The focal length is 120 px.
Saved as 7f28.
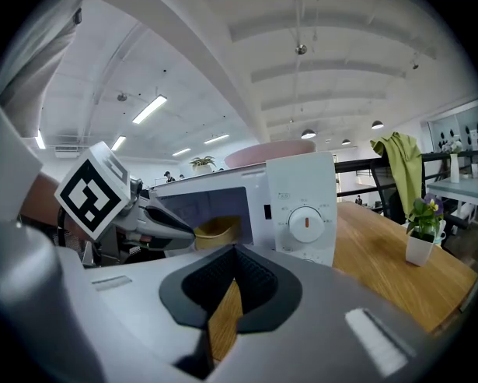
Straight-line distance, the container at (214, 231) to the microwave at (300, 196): 36 cm.
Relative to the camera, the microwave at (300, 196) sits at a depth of 13 cm.
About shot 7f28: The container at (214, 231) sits 41 cm from the camera.
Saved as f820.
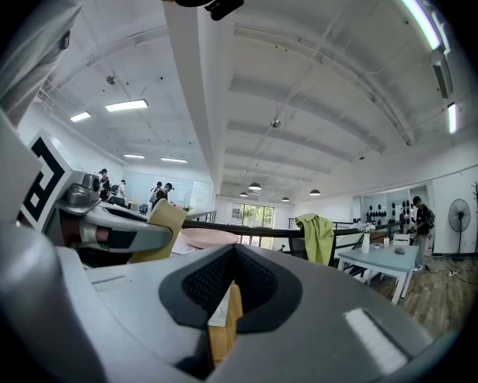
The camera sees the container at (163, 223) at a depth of 14 cm.
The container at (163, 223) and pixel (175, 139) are 471 cm apart.
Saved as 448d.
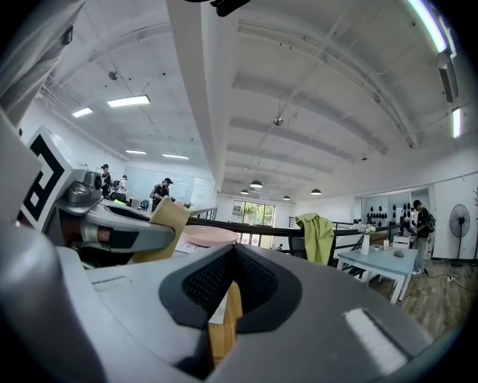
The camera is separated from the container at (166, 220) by 14 cm.
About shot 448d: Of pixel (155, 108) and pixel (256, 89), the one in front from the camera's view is pixel (256, 89).
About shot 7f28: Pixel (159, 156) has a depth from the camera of 545 cm.
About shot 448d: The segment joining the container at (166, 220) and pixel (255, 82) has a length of 273 cm.
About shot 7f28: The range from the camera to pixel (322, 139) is 495 cm.
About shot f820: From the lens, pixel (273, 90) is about 188 cm away.
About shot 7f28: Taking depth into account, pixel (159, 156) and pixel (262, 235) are 707 cm apart.
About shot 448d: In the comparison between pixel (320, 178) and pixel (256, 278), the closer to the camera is pixel (256, 278).
